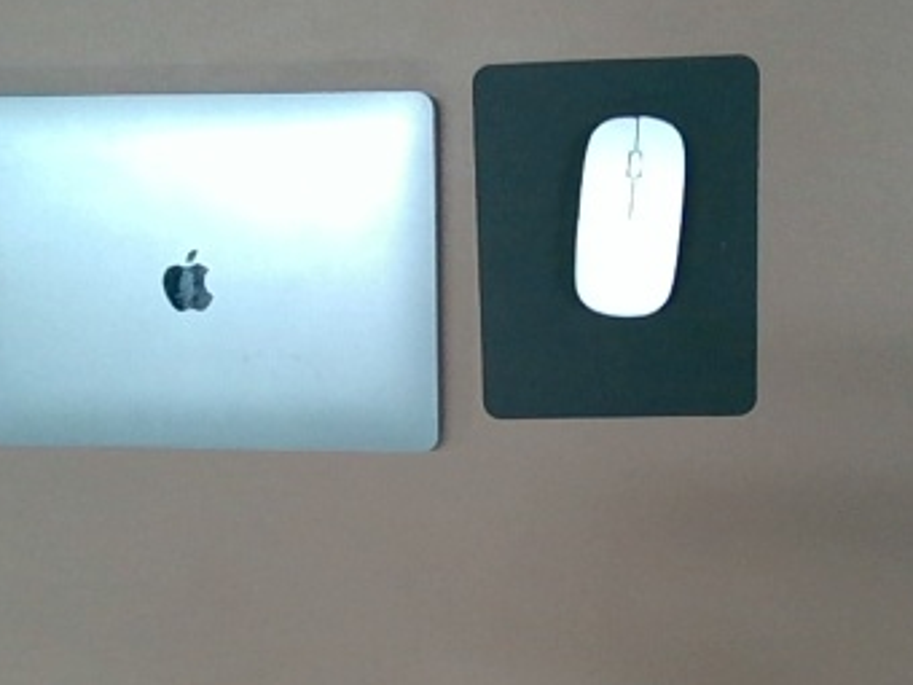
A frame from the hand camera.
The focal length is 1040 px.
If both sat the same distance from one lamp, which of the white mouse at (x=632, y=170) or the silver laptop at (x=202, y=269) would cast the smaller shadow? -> The white mouse.
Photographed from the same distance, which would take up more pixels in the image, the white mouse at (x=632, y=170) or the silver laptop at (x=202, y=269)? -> The silver laptop.
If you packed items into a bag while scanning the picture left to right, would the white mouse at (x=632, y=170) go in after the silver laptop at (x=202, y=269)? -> Yes.
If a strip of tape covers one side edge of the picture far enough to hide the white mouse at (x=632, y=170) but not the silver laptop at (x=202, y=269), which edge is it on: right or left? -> Right.
